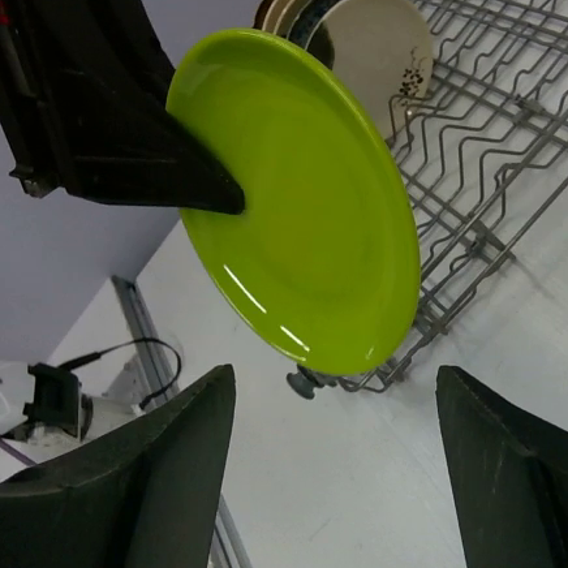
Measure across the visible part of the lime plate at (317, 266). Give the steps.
Physical span ≈ 14.3 cm
Edges: (206, 37), (378, 363)
Span in pixels = √((378 − 206)² + (363 − 37)²) = 369 px
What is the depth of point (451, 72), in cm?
53.7
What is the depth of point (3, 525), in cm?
4.8
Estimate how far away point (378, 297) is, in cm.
20.9
